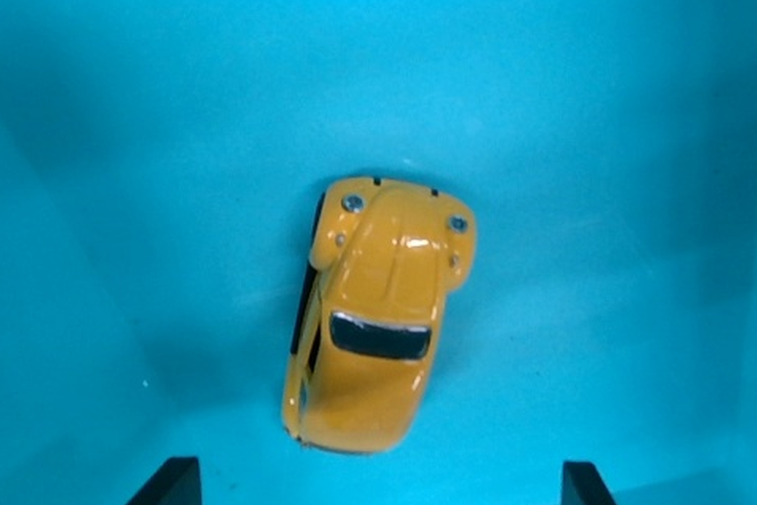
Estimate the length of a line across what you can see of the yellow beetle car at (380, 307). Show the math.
Physical size ≈ 8.9 cm
Edge pixels: (353, 451), (405, 183)
Apparent size = √((405 − 353)² + (451 − 183)²) = 273 px
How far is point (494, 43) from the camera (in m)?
0.170
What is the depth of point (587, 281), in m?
0.217
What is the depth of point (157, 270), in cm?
19.7
